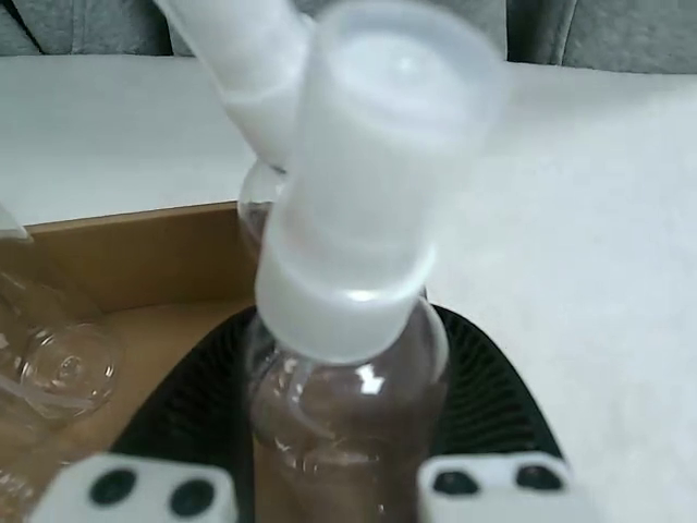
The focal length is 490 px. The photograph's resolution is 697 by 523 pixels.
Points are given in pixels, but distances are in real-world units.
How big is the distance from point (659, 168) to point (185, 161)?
25.2 centimetres

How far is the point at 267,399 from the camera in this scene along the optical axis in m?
0.102

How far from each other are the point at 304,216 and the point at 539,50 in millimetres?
296

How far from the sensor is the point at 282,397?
103mm

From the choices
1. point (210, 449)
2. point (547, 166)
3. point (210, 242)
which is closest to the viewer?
point (210, 449)

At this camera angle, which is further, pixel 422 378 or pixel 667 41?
pixel 667 41

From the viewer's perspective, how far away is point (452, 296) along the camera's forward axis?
8.30 inches

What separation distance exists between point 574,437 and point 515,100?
202 mm

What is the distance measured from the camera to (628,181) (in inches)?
9.89

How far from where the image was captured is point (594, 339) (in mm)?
196

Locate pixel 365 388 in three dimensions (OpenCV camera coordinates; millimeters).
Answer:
(1, 27, 103)

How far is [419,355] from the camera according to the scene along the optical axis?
10.5 cm

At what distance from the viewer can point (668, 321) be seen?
20.0 cm

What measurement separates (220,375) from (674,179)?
0.821ft

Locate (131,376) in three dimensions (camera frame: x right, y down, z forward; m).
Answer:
(-0.088, 0.044, 0.189)

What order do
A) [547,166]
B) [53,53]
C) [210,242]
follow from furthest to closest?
[53,53] > [547,166] > [210,242]

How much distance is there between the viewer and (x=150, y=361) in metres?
0.193

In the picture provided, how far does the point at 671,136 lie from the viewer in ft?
0.892

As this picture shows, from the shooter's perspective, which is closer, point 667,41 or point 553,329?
point 553,329

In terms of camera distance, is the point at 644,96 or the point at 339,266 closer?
the point at 339,266

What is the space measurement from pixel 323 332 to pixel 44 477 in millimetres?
133

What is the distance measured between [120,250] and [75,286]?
0.030m

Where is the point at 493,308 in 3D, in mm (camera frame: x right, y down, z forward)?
(56, 20, 207)
